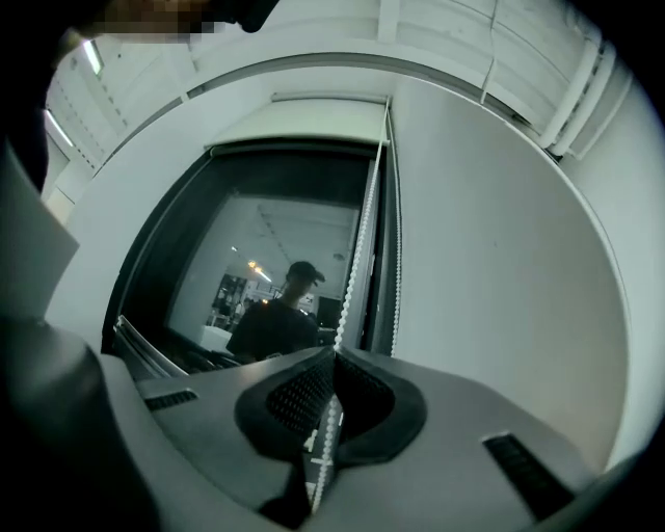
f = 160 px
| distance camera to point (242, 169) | 45.3 cm |
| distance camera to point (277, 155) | 47.7 cm |
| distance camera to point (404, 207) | 30.5 cm |
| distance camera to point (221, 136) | 48.3 cm |
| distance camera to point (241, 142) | 46.8 cm |
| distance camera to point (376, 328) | 21.8 cm |
